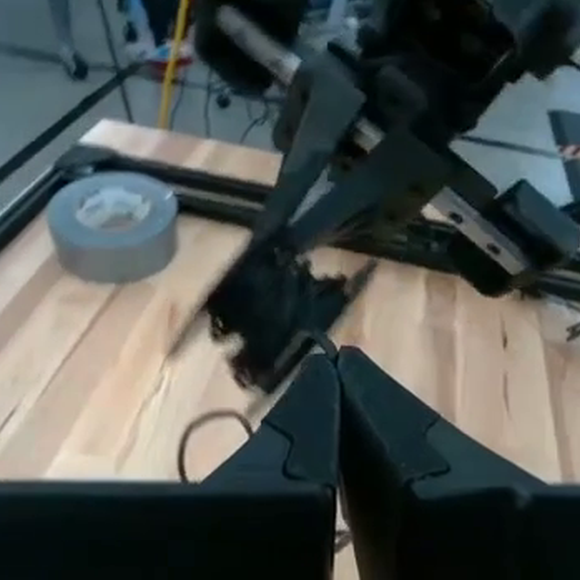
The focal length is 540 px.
What's the actual width across the tape roll at (113, 211)? Tell me briefly.
To fit around the tape roll at (113, 211), the fingers should spread 12.4 cm.
What's the range from the camera to the tape roll at (113, 211)? Tell me briefly.
The tape roll at (113, 211) lies at roughly 57.9 cm from the camera.
